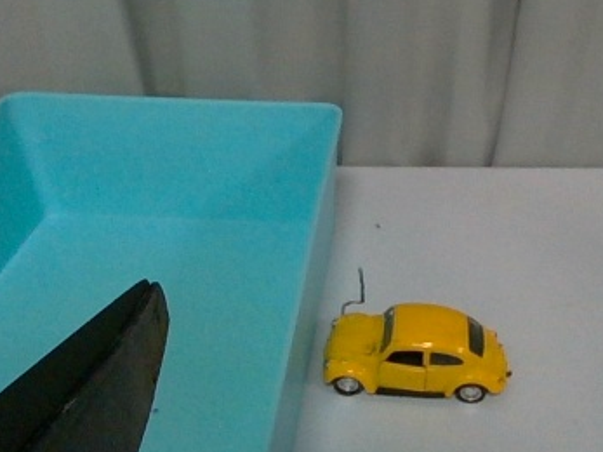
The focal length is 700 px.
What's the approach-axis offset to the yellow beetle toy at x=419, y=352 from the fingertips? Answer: It's 19.2 centimeters.
